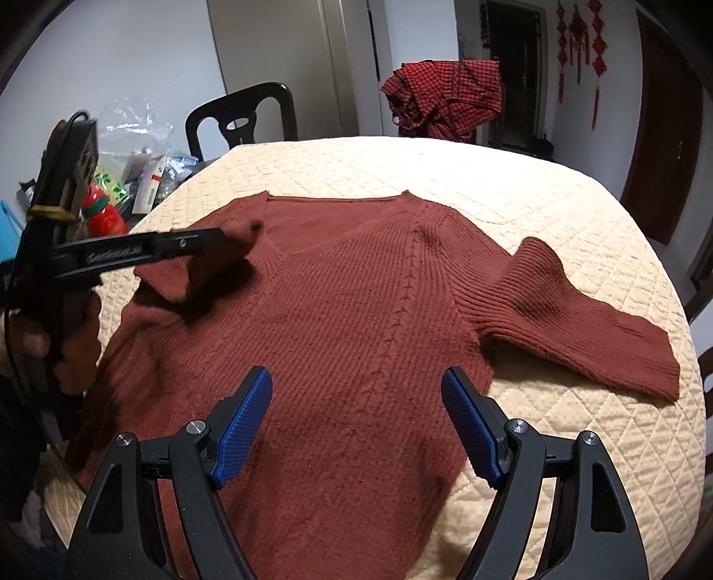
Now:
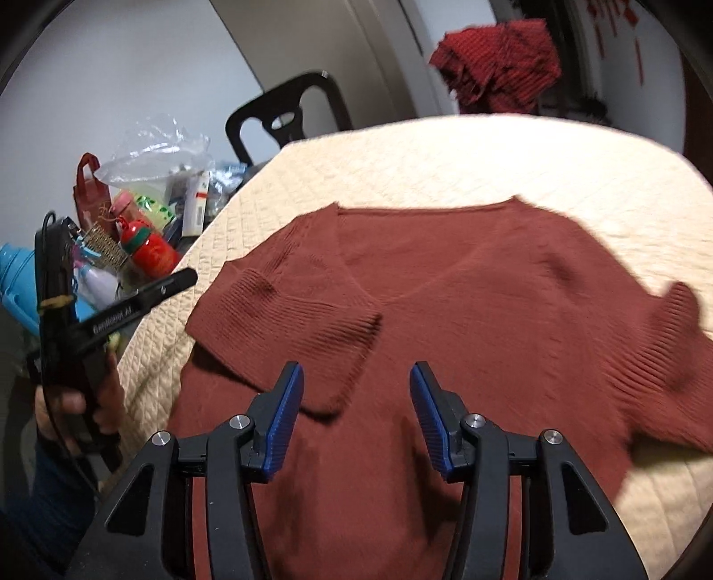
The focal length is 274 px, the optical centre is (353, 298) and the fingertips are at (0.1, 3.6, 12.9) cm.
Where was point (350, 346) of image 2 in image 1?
[257, 281]
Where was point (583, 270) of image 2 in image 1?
[448, 238]
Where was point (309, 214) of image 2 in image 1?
[244, 198]
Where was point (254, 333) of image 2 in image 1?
[188, 273]
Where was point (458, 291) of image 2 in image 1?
[345, 248]
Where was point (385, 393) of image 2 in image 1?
[279, 307]
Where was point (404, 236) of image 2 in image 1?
[314, 215]
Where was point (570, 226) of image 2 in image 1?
[445, 212]
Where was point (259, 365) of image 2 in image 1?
[189, 294]
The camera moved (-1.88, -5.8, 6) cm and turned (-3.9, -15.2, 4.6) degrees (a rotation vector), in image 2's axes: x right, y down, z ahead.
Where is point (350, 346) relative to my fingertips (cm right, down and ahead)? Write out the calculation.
Same point in image 1: (257, 281)
Lens distortion: small
With the camera's turn undone = (257, 281) rotated by (3.9, 15.2, -4.6) degrees = (331, 268)
Shift in y = 268 − 346 = -78 px
Pixels from centre = 268 − 298 = -30 px
Depth = (focal length × move down − pixels from centre × move ahead) ÷ shift = (274 × (-5.8) − (-30) × 6) ÷ (-78) = (-1589.2 − (-180)) ÷ (-78) = -1409.2 ÷ (-78) = 18.1 cm
Right of the camera = (x − centre x) × depth ÷ focal length = (350 − 353) × 18.1 ÷ 274 = -0.2 cm
Down from the camera = (y − centre y) × depth ÷ focal length = (346 − 298) × 18.1 ÷ 274 = 3.2 cm
From the fingertips = (right, down, depth) − fingertips = (-0.2, 3.2, 18.1) − (0.1, 3.6, 12.9) = (-0.3, -0.4, 5.2) cm
Between the fingers? no
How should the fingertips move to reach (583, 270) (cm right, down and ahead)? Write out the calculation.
Same point in image 1: (448, 238)
Lens distortion: noticeable, but triangulation still works here
With the camera's turn undone = (448, 238) rotated by (3.9, 15.2, -4.6) degrees = (536, 196)
Shift in y = 196 − 270 = -74 px
Pixels from centre = 196 − 298 = -102 px
Depth = (focal length × move down − pixels from centre × move ahead) ÷ shift = (274 × (-5.8) − (-102) × 6) ÷ (-74) = (-1589.2 − (-612)) ÷ (-74) = -977.2 ÷ (-74) = 13.2 cm
Right of the camera ≈ 15.1 cm
Down from the camera ≈ -1.8 cm
From the fingertips = (right, down, depth) − fingertips = (15.1, -1.8, 13.2) − (0.1, 3.6, 12.9) = (15.0, -5.4, 0.3) cm
Between the fingers? no
